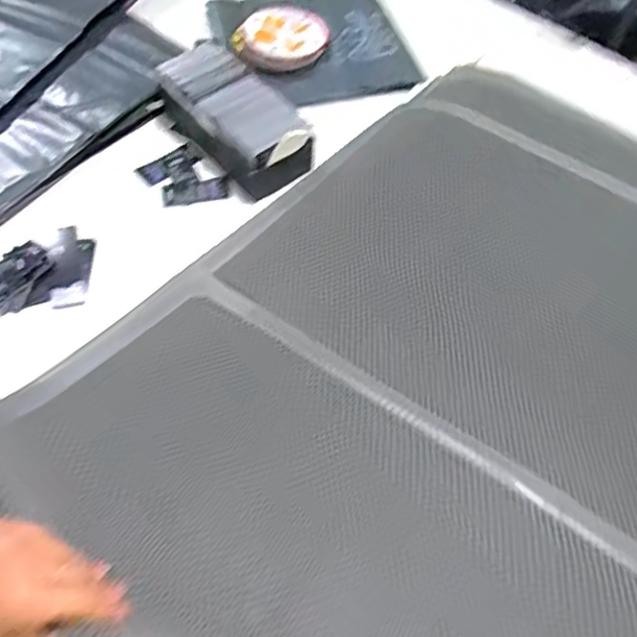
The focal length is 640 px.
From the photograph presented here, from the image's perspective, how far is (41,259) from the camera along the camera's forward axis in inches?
30.24

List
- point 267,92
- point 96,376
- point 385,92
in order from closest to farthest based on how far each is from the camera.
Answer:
point 96,376, point 267,92, point 385,92

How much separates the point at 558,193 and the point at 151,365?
487 mm

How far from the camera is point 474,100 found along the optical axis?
0.96 metres

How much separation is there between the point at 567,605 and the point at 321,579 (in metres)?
0.24

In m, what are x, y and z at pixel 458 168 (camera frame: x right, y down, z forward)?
(0.166, -0.178, 0.759)

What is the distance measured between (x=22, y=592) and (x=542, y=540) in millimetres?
487

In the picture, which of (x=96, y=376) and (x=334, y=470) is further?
(x=334, y=470)

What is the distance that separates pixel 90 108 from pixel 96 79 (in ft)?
0.24

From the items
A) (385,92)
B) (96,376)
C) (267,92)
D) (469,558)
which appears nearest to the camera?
(96,376)

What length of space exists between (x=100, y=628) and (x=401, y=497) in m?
0.34

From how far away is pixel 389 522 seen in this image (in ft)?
2.19

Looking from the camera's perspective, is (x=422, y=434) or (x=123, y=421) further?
(x=422, y=434)

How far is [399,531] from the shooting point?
66.6 cm

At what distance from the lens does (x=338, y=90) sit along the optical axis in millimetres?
975

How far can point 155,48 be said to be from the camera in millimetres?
996

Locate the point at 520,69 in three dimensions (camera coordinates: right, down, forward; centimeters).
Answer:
(32.3, -39.8, 101.9)

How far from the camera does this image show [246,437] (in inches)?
25.32

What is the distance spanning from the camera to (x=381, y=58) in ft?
3.25

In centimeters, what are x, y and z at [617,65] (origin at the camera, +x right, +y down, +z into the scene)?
(47.3, -40.1, 101.0)

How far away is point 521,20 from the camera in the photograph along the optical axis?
3.627 ft

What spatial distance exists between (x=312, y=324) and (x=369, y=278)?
91 mm

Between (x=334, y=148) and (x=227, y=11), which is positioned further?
(x=227, y=11)
